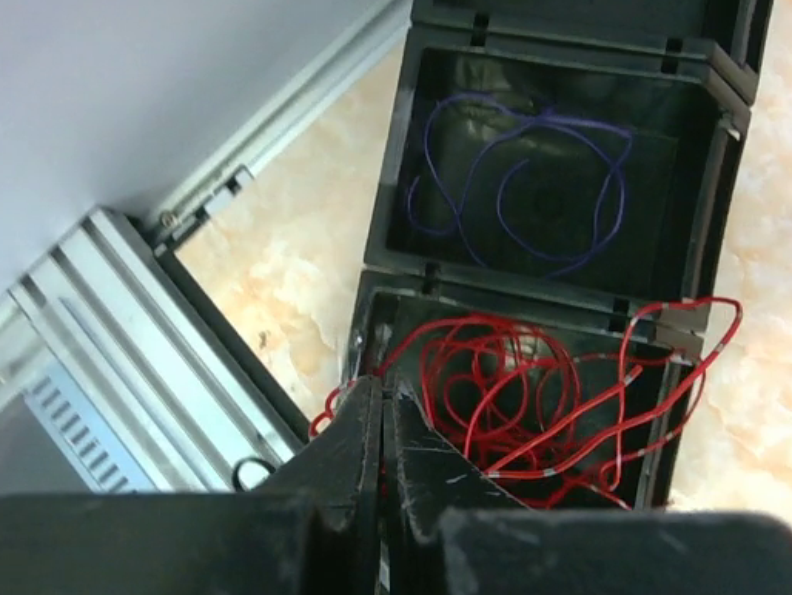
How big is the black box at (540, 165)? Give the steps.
Actual span ≈ 17.9 cm
Endpoints: (390, 137), (729, 202)
Apparent span = √((729 - 390)² + (202 - 137)²) = 345 px
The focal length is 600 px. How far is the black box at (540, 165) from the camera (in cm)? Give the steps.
Depth = focal length · actual span / apparent span = 600 · 17.9 / 345 = 31.1 cm
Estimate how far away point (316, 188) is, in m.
0.382
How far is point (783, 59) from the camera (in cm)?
33.7
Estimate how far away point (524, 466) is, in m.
0.341
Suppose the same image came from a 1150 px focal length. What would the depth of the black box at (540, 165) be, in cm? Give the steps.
Depth = focal length · actual span / apparent span = 1150 · 17.9 / 345 = 59.7 cm
